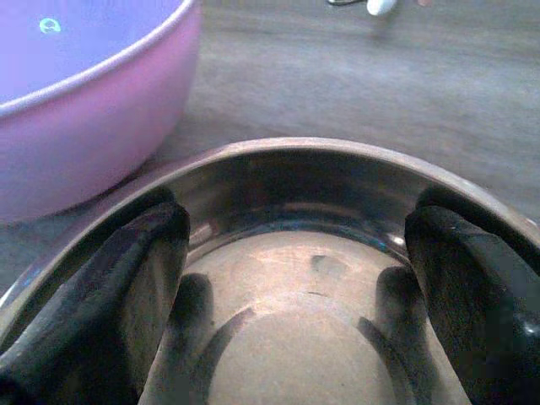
the point at (262, 358) depth from viewpoint ... 3.7 inches
depth gap the point at (282, 100) vs the point at (26, 247) ... 2.0 inches
the point at (342, 343) depth from viewpoint ... 3.7 inches
distance from camera to the point at (289, 325) ... 3.9 inches
the point at (137, 132) camera depth ... 3.9 inches
